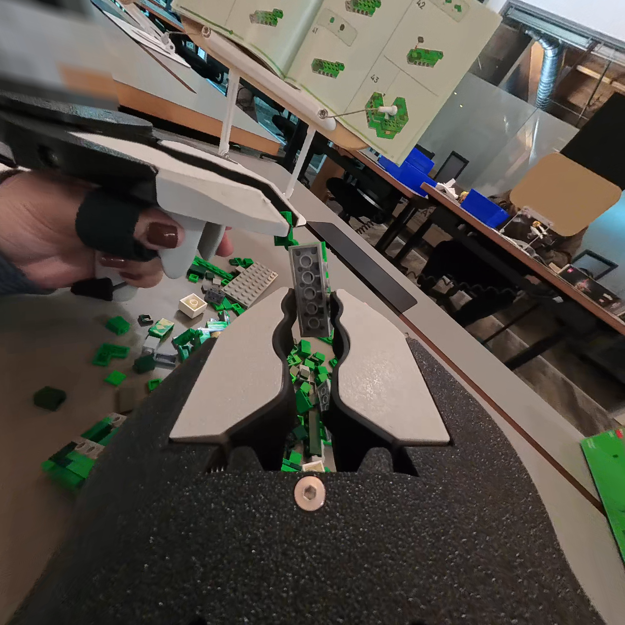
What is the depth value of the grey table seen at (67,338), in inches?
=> 6.7
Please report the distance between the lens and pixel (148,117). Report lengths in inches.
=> 19.3
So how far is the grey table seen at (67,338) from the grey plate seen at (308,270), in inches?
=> 6.5
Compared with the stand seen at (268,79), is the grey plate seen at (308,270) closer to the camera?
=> yes
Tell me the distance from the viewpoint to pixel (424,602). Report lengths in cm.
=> 3.8
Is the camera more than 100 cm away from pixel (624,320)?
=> yes
